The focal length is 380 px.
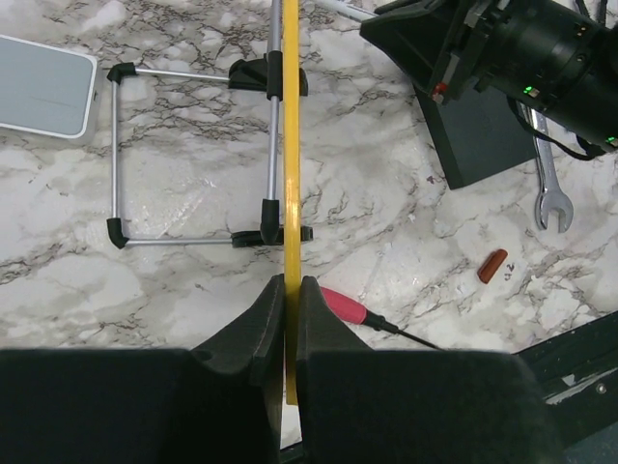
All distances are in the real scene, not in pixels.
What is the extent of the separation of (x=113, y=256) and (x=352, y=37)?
309mm

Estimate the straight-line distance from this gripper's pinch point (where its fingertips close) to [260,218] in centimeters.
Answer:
20.9

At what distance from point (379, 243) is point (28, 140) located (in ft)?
1.051

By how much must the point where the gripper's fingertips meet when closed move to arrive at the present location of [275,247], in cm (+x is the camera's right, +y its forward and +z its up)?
(-2.7, 20.5, 0.8)

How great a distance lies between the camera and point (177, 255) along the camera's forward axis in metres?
0.333

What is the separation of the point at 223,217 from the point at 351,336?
27.4cm

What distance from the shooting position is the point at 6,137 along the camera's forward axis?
0.996 ft

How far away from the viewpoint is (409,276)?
38.8 cm

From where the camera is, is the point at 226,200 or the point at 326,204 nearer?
the point at 226,200

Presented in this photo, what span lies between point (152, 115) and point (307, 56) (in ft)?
0.515

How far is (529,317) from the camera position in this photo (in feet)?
1.386

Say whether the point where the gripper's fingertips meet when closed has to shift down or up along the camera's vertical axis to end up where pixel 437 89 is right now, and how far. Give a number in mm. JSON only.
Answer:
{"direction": "up", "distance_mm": 129}

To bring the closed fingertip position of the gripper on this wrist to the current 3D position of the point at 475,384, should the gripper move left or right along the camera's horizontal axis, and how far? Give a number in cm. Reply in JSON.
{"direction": "right", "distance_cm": 2.1}

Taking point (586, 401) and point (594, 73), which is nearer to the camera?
point (594, 73)

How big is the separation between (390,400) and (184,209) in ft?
1.078

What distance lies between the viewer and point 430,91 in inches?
11.43

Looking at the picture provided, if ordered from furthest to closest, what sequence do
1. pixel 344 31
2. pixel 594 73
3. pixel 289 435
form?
1. pixel 344 31
2. pixel 594 73
3. pixel 289 435

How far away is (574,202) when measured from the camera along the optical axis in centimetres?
44.2

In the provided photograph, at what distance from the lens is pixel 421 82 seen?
11.82 inches

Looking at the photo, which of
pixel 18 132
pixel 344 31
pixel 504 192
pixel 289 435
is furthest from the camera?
pixel 504 192

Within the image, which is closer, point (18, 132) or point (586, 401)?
point (18, 132)

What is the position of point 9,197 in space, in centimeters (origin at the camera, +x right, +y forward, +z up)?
(-24.5, 30.3, 3.2)

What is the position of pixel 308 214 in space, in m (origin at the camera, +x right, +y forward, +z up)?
(-0.004, 0.363, 0.022)

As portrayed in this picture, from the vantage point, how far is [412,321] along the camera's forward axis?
387 mm

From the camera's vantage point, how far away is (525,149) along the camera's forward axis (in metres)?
0.398

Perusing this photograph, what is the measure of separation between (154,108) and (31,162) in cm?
10.9

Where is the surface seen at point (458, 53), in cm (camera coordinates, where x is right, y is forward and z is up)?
(9.6, 24.8, 12.1)
